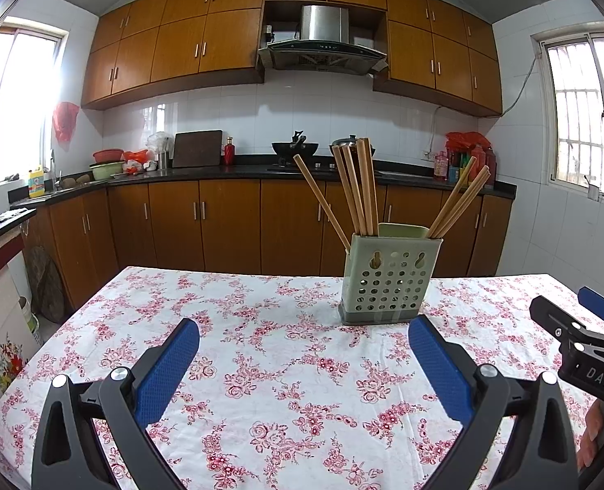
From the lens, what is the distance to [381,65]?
142.6cm

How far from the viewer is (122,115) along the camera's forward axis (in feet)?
5.592

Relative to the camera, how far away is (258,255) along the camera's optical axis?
5.177ft

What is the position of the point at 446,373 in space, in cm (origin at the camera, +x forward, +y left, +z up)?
(7.0, -5.1, -4.5)

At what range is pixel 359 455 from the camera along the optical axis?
0.545 ft

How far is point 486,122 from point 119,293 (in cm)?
273.7

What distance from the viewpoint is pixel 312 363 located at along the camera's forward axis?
28.7 cm

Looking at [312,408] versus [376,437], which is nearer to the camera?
[376,437]

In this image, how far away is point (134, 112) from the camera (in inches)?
67.22

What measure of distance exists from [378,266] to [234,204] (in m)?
1.267

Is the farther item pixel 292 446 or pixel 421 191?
pixel 421 191

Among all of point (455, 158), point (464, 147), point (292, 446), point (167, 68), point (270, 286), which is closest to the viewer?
point (292, 446)

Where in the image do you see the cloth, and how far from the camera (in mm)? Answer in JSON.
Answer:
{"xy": [264, 374], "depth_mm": 266}

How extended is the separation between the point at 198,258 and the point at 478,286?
1542 mm

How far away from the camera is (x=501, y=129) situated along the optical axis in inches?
59.53

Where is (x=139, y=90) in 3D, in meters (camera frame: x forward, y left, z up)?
(1.415, 1.295, 1.230)

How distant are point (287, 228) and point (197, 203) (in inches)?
22.93

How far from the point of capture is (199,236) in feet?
4.972
